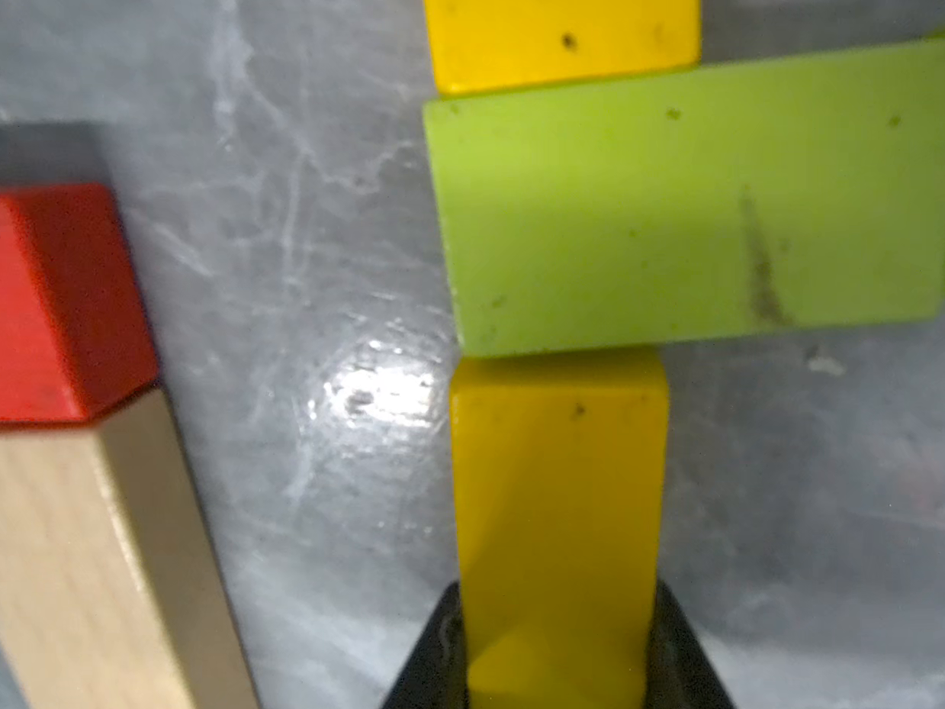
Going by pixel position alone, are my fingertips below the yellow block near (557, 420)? yes
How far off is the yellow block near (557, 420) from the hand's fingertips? about 1.9 inches
